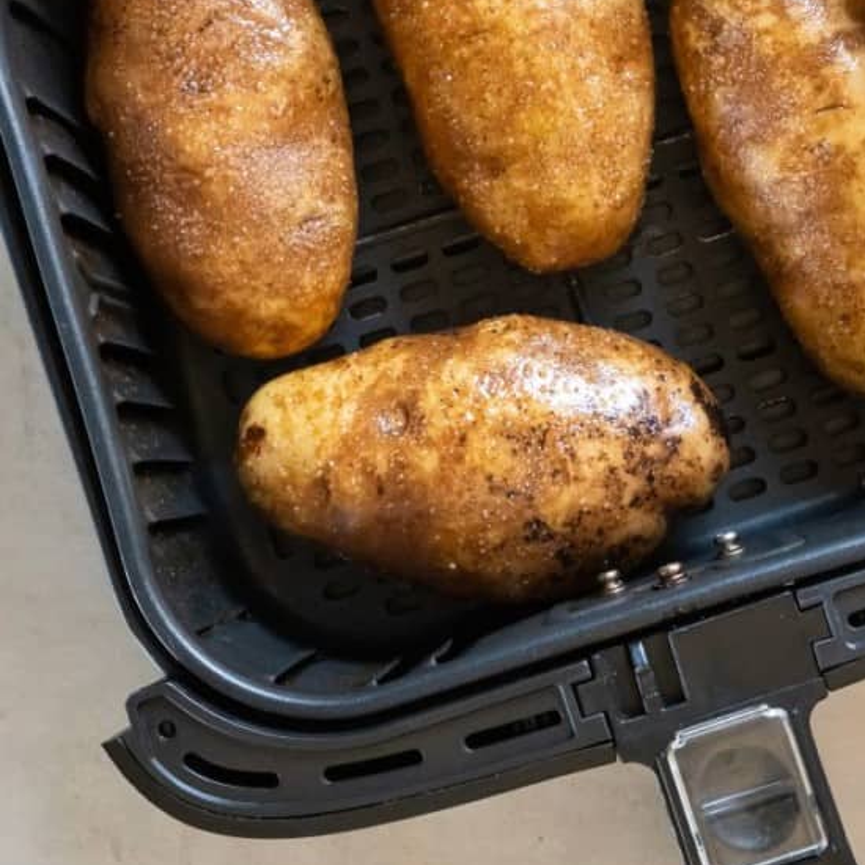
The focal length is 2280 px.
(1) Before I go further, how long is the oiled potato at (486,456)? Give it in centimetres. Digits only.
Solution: 12.7
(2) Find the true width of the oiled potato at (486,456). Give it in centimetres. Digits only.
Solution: 7.2
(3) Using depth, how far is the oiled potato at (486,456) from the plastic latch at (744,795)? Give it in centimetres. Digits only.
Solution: 10.9
